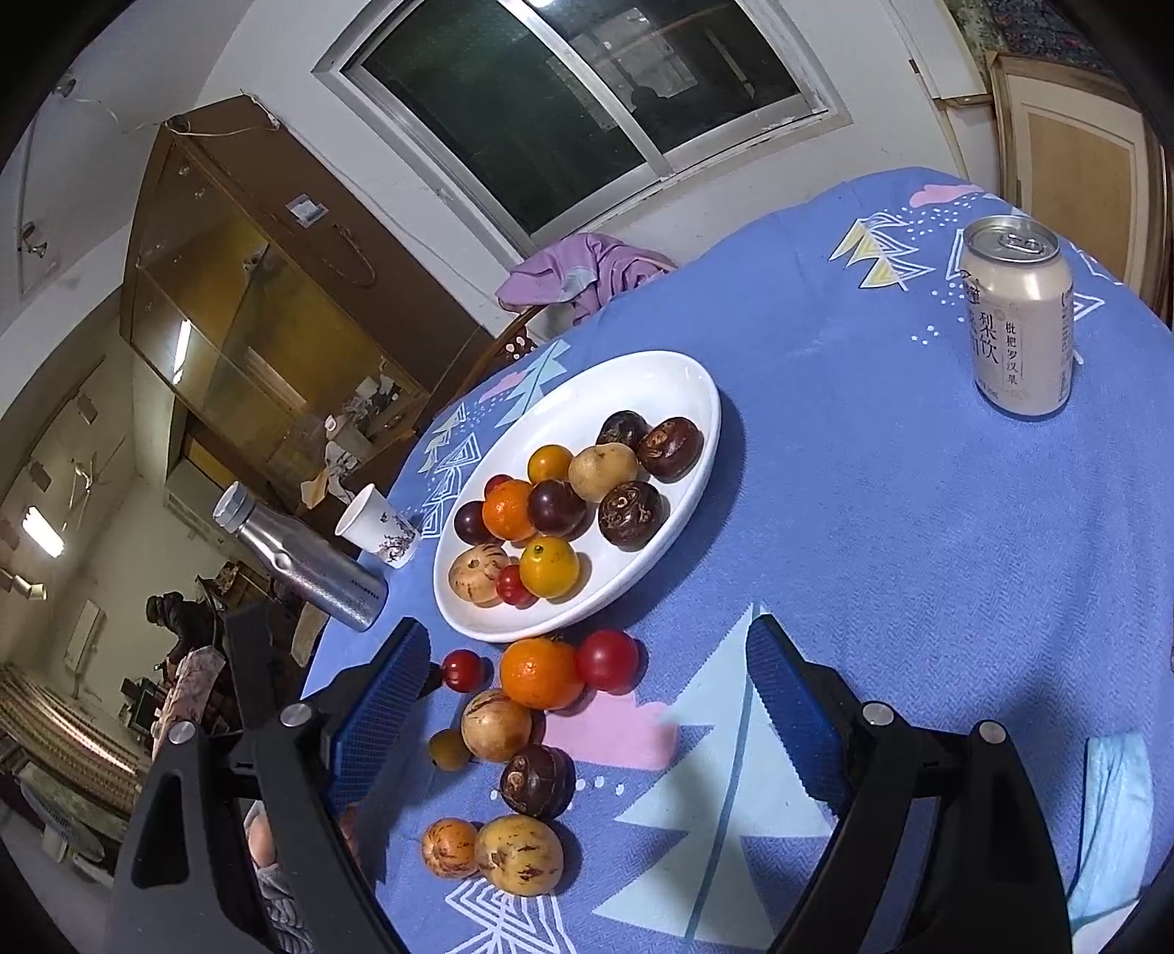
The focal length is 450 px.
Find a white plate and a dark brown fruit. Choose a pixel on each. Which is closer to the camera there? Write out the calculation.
White plate: at (658, 385), depth ≈ 34.0 cm
Dark brown fruit: at (670, 448), depth ≈ 27.0 cm
Compare the depths: 27.0 < 34.0
Answer: dark brown fruit
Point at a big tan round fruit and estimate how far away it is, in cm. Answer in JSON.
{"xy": [519, 853], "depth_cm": 15.2}
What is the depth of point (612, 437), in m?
0.320
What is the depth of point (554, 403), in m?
0.415
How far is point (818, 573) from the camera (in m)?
0.194
